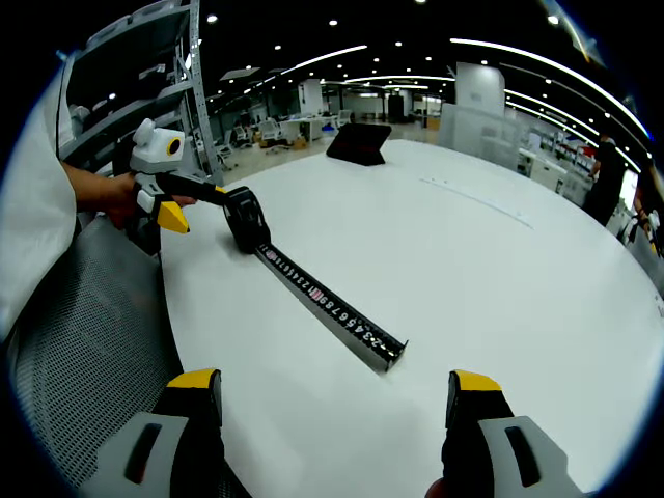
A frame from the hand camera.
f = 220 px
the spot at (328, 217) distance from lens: 35 cm
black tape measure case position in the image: (247, 220)
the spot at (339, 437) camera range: 12 cm
